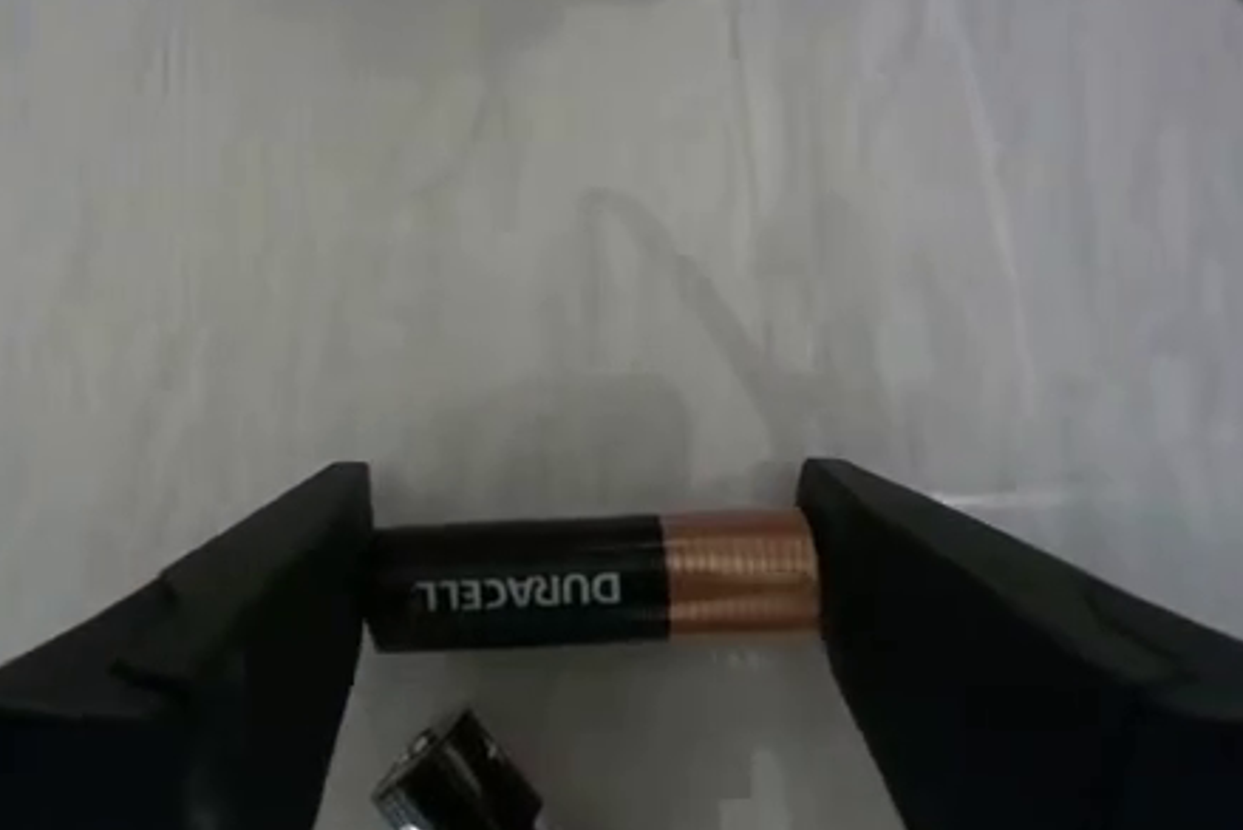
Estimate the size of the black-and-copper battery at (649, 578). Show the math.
Physical span ≈ 4.7 cm
Edges: (365, 590), (818, 571)
Span in pixels = √((818 − 365)² + (590 − 571)²) = 453 px
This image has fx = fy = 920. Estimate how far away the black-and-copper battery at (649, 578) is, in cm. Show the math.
Depth = focal length × physical span / span in pixels = 920 × 4.7 / 453 = 9.5 cm
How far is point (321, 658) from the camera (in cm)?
8.5
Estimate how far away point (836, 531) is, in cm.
9.4
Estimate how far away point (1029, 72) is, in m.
0.109
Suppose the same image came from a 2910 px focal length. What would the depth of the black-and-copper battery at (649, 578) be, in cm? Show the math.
Depth = focal length × physical span / span in pixels = 2910 × 4.7 / 453 = 30.2 cm
